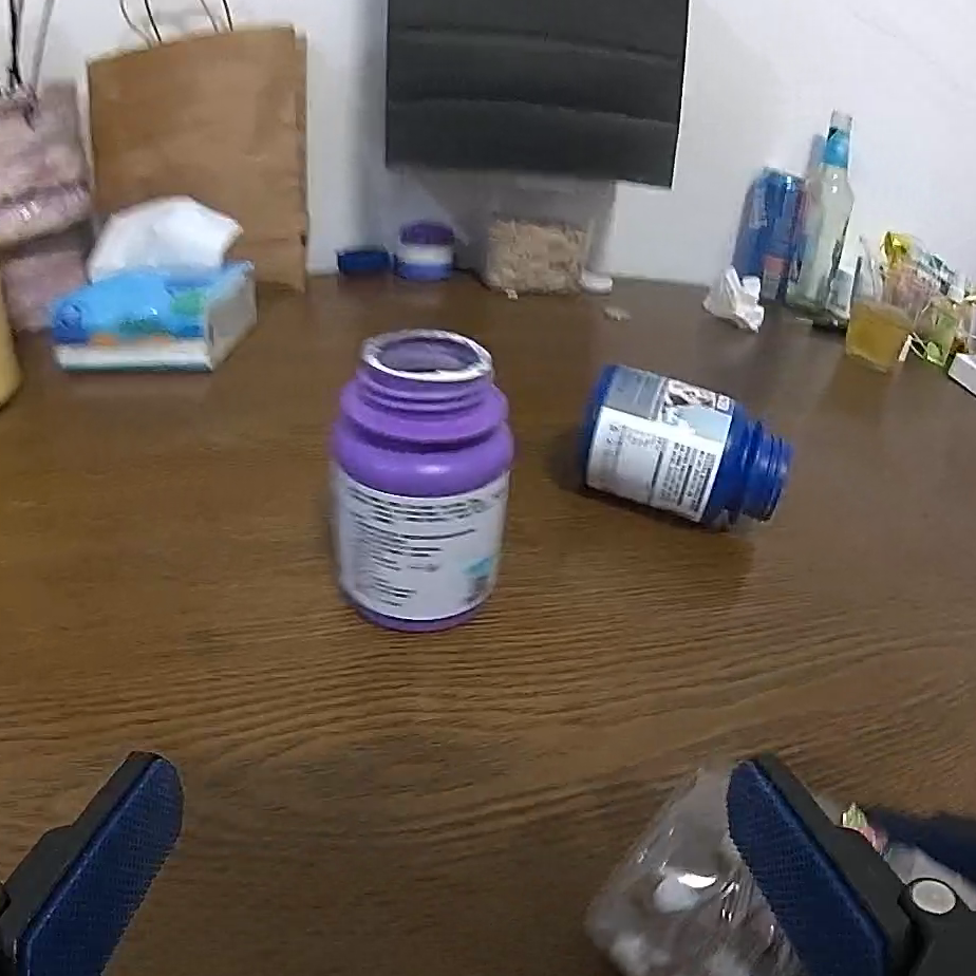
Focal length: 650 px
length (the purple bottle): 11 centimeters
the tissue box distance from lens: 38 centimeters
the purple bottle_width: 6 centimeters
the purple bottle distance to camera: 20 centimeters
